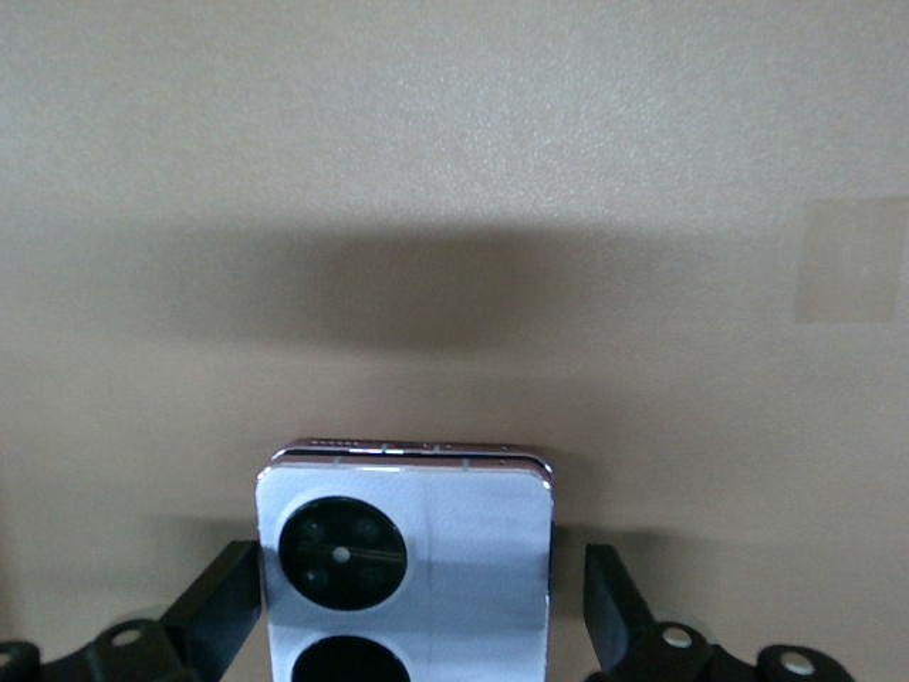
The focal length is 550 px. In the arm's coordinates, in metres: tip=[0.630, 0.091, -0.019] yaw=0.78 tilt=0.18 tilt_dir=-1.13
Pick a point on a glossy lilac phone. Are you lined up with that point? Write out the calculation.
Glossy lilac phone: at (404, 561)
Going straight down, the gripper lands at: (424, 555)
Offset right in the picture ≈ -0.002 m
Offset up in the picture ≈ 0.013 m
Picture right, in the arm's axes = (cos(yaw), sin(yaw)) = (cos(0.78), sin(0.78)) = (0.711, 0.703)
Picture up, in the arm's axes = (-sin(yaw), cos(yaw)) = (-0.703, 0.711)
Move = offset right × picture right + offset up × picture up = -0.002 × (0.711, 0.703) + 0.013 × (-0.703, 0.711) = (-0.011, 0.008) m
Target = tip + move = (0.630, 0.091) + (-0.011, 0.008) = (0.619, 0.099) m
Distance to move = √((-0.011)² + 0.008²) = 0.014 m
Lined up (within 0.02 m)? 0.014 < 0.02, so yes
